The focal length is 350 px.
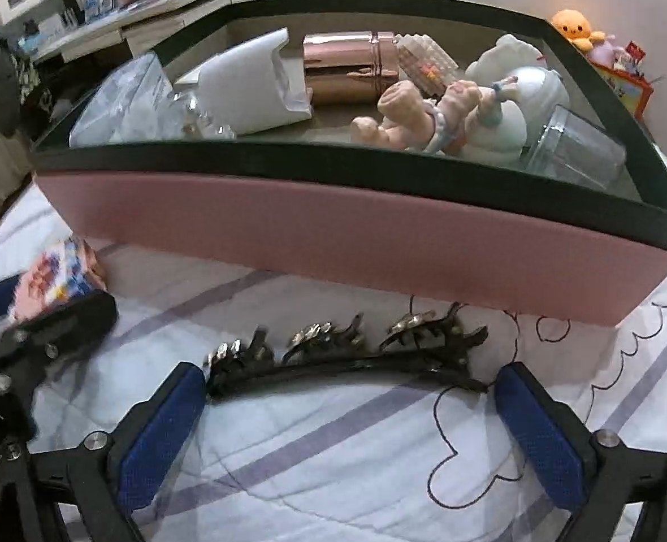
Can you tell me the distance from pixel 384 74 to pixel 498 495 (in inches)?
7.57

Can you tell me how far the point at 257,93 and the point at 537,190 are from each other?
14.7cm

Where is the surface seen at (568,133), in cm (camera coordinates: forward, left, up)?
(8.8, -7.6, 4.5)

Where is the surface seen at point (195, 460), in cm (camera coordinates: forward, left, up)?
(9.4, 4.4, -6.0)

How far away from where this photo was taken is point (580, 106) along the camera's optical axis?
139mm

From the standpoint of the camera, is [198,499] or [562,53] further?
[562,53]

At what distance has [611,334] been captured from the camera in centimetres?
10.1

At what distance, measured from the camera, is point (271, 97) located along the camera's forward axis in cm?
16.5

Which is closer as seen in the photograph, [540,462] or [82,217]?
[540,462]

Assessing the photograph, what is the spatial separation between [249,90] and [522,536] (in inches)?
8.68

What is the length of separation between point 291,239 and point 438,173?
53 millimetres

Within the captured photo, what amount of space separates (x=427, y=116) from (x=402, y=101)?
0.041 feet

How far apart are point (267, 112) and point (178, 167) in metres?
0.090

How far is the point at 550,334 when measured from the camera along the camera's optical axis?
0.349 ft

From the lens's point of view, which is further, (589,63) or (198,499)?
(589,63)

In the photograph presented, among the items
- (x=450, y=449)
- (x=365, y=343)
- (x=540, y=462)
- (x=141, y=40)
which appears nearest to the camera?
(x=540, y=462)

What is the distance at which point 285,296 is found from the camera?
12.7 centimetres

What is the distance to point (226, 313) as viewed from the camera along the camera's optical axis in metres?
0.125

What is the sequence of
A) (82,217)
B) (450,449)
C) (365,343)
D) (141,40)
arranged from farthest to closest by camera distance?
(141,40) → (82,217) → (365,343) → (450,449)

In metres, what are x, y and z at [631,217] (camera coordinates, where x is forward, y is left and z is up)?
(0.068, -0.080, 0.014)

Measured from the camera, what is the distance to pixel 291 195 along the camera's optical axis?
0.313ft

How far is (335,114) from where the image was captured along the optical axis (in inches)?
7.39

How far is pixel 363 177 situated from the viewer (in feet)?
0.283
